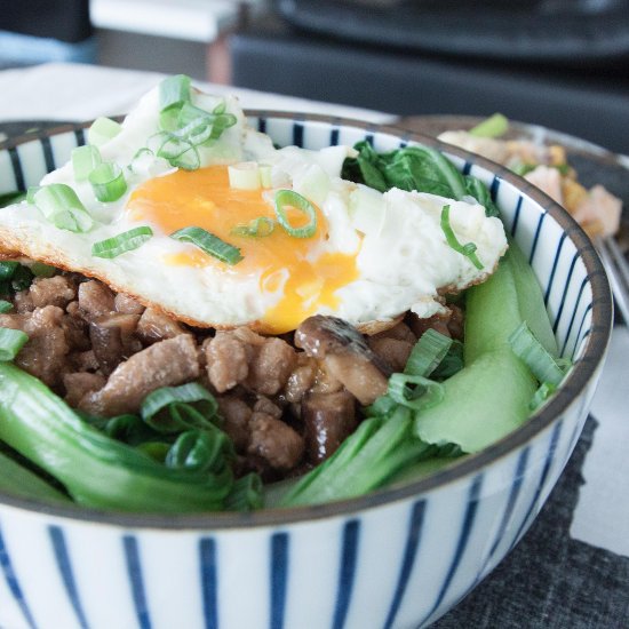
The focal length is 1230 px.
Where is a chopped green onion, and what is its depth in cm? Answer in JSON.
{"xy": [178, 399], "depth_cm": 24.7}
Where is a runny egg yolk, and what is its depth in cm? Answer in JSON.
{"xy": [257, 253], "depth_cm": 28.0}
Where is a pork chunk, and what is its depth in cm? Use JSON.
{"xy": [144, 376], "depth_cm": 25.3}
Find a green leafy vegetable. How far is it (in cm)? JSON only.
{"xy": [414, 174], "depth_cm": 32.0}
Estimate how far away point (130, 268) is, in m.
0.28
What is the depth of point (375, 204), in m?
0.29
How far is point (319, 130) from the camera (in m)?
0.33
